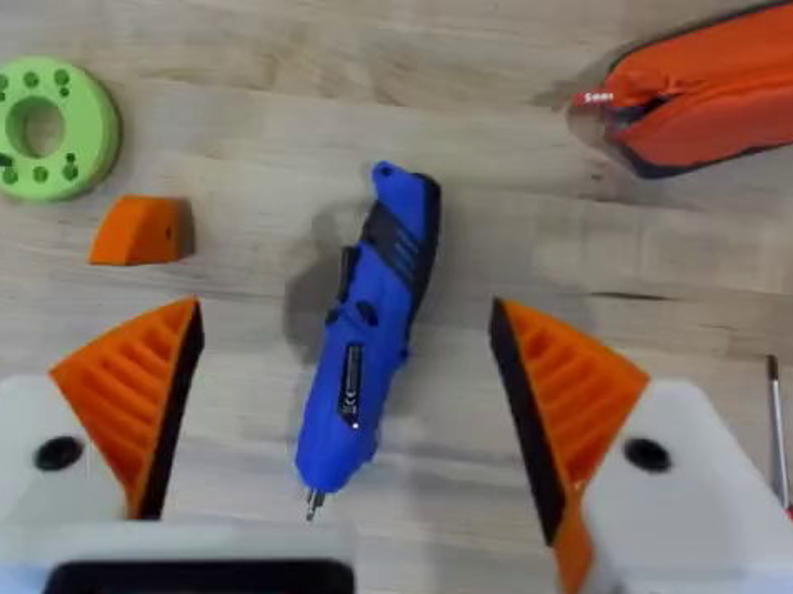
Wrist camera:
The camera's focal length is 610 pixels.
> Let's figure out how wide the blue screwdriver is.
Roughly 5.0 centimeters.
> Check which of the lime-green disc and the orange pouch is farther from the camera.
The lime-green disc.
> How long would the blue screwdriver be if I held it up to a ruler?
Roughly 19.8 centimeters.
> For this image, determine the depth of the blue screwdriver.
Roughly 35.6 centimeters.
